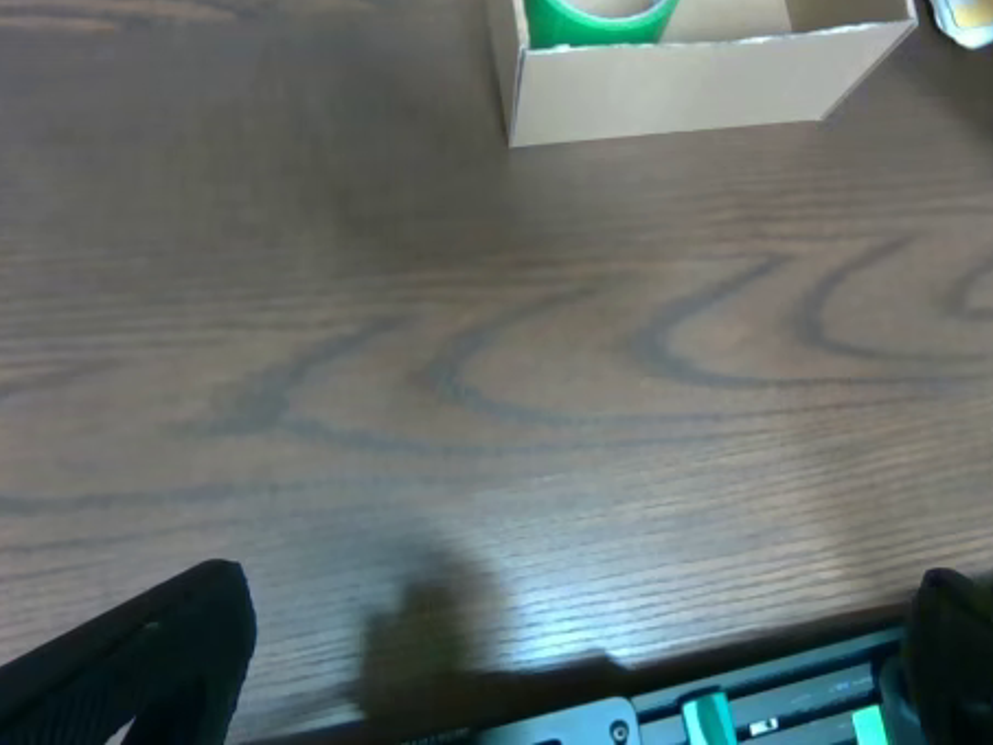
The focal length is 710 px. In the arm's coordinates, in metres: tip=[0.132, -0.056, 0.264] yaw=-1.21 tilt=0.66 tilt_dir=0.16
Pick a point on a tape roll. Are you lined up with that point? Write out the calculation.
Tape roll: at (562, 23)
Where the gripper would land if lowered straight down: (489, 514)
Error right in the picture ≈ 0.025 m
Error up in the picture ≈ 0.242 m
Picture right, in the arm's axes = (cos(yaw), sin(yaw)) = (cos(-1.21), sin(-1.21)) = (0.353, -0.936)
Picture up, in the arm's axes = (-sin(yaw), cos(yaw)) = (0.936, 0.353)
Move = error right × picture right + error up × picture up = 0.025 × (0.353, -0.936) + 0.242 × (0.936, 0.353) = (0.235, 0.062) m
New position = tip + move = (0.132, -0.056) + (0.235, 0.062) = (0.367, 0.006) m
Length of the move = √(0.235² + 0.062²) = 0.243 m
Lined up (within 0.02 m)? 0.243 ≥ 0.02, so no
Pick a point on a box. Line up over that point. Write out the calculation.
Box: at (724, 51)
Where the gripper would land if lowered straight down: (489, 514)
Error right in the picture ≈ 0.095 m
Error up in the picture ≈ 0.210 m
Picture right, in the arm's axes = (cos(yaw), sin(yaw)) = (cos(-1.21), sin(-1.21)) = (0.353, -0.936)
Picture up, in the arm's axes = (-sin(yaw), cos(yaw)) = (0.936, 0.353)
Move = error right × picture right + error up × picture up = 0.095 × (0.353, -0.936) + 0.210 × (0.936, 0.353) = (0.230, -0.015) m
New position = tip + move = (0.132, -0.056) + (0.230, -0.015) = (0.362, -0.071) m
Length of the move = √(0.230² + (-0.015)²) = 0.230 m
Lined up before moving (within 0.02 m)? 0.230 ≥ 0.02, so no
